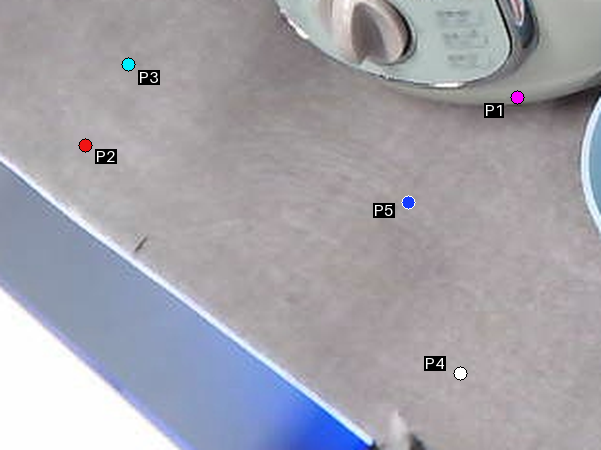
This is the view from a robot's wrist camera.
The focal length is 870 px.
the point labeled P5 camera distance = 403 mm
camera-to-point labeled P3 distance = 508 mm
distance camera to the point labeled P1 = 368 mm
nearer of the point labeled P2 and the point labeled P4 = the point labeled P4
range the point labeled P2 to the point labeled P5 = 190 mm
